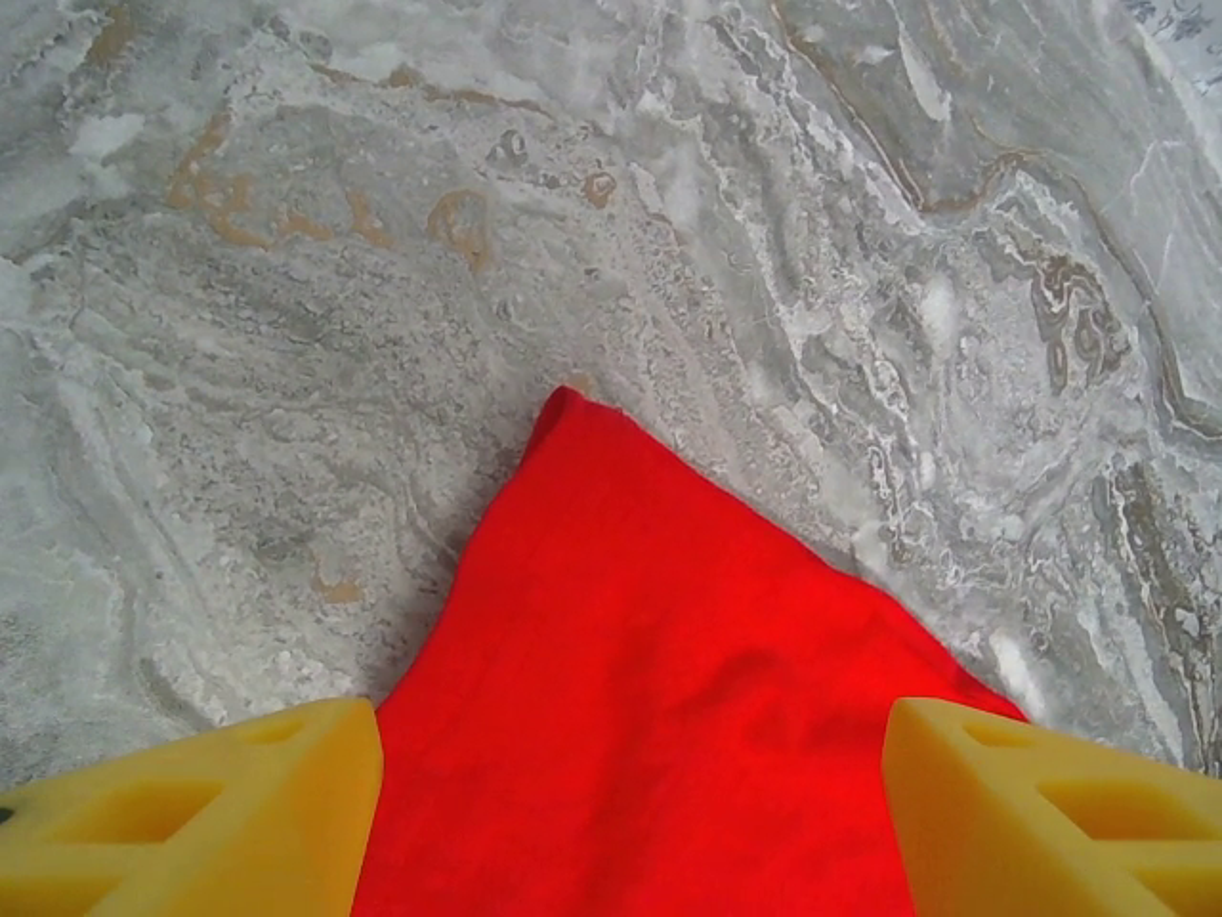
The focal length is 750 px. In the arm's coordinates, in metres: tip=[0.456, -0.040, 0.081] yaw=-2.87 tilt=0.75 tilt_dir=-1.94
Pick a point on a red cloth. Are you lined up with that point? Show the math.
Red cloth: pixel (634, 721)
Going straight down, the gripper lands at: (482, 677)
Gap right in the image ≈ 0.034 m
Gap up in the image ≈ -0.012 m
Image right, in the arm's axes = (cos(yaw), sin(yaw)) = (cos(-2.87), sin(-2.87)) = (-0.963, -0.268)
Image up, in the arm's axes = (-sin(yaw), cos(yaw)) = (0.268, -0.963)
Move = gap right × image right + gap up × image up = 0.034 × (-0.963, -0.268) + (-0.012) × (0.268, -0.963) = (-0.036, 0.002) m
Target = tip + move = (0.456, -0.040) + (-0.036, 0.002) = (0.420, -0.038) m
Length of the move = √((-0.036)² + 0.002²) = 0.036 m
Lined up (within 0.02 m)? 0.036 ≥ 0.02, so no
